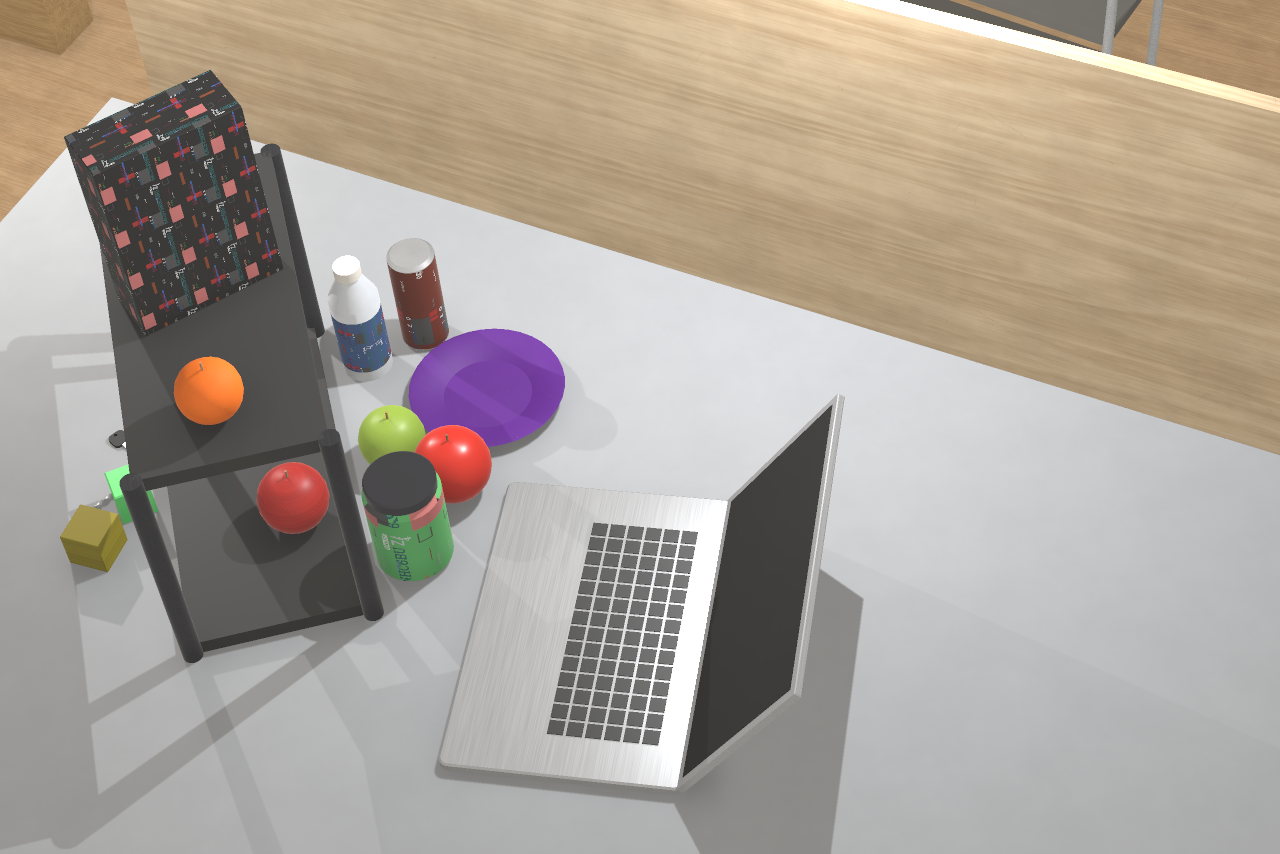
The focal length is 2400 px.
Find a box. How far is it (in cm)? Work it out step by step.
Location: (176, 201)
Edge pixels: (96, 230), (258, 175)
Size in pixels = √((258 - 96)² + (230 - 175)²) = 171 px
Physical size ≈ 16.2 cm
Depth = focal length · physical size / size in pixels = 2400 · 16.2 / 171 = 227.4 cm
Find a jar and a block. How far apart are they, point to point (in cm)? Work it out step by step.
Jar: at (407, 516), depth ≈ 242.2 cm
Block: at (93, 538), depth ≈ 251.2 cm
Gap across the image ≈ 33.8 cm
Depth gap = 251.2 - 242.2 = 9.0 cm
Total distance = √(gap across the image² + depth gap²) = √(33.8² + 9.0²) = 35.0 cm
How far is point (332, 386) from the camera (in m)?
2.69
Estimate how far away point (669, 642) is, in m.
2.42
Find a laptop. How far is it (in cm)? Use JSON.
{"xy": [643, 625], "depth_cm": 243.5}
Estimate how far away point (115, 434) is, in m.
2.66
